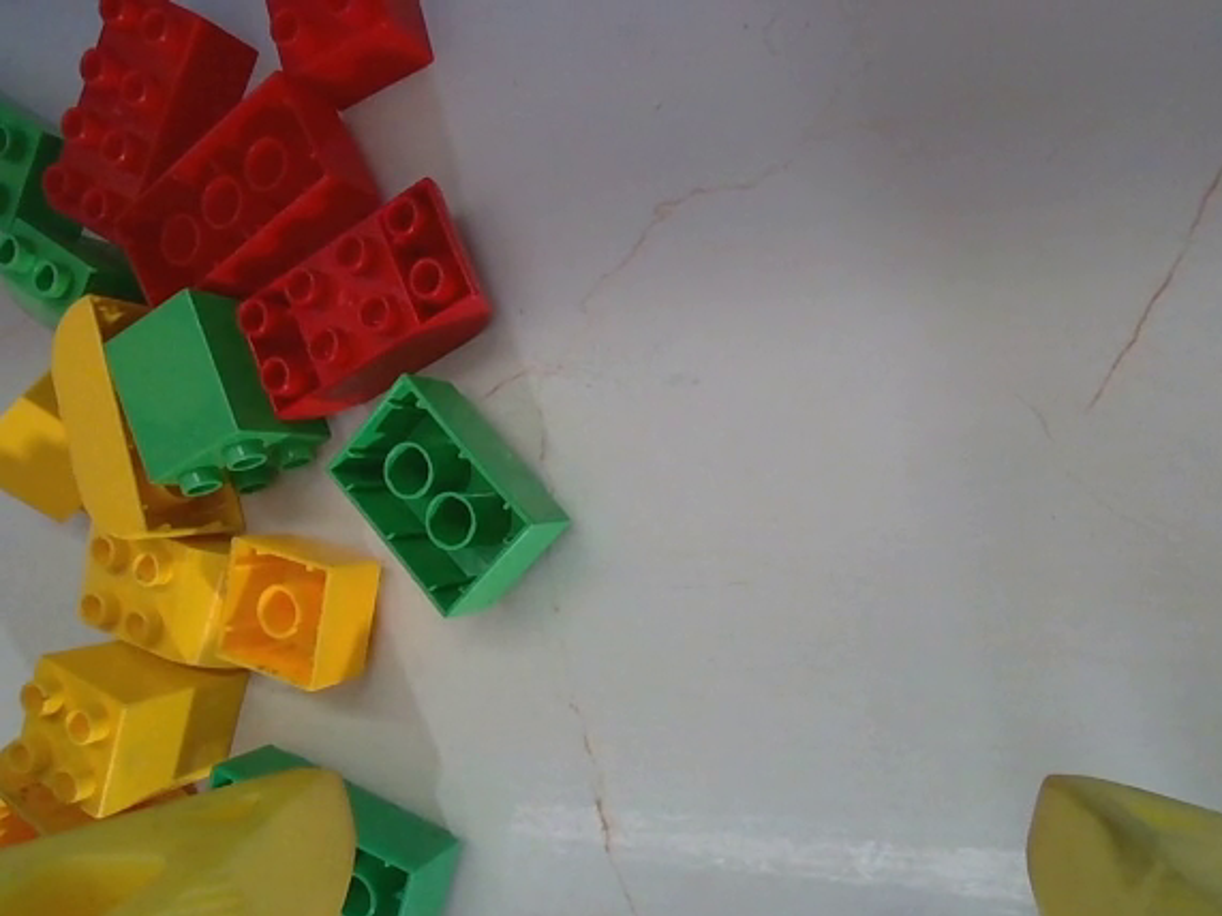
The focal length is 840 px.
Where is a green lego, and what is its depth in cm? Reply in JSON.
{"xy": [459, 508], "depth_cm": 19.5}
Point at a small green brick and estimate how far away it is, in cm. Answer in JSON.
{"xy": [206, 429], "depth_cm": 19.9}
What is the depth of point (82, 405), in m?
0.212
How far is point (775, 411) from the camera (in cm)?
18.7
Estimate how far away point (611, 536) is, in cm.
20.1
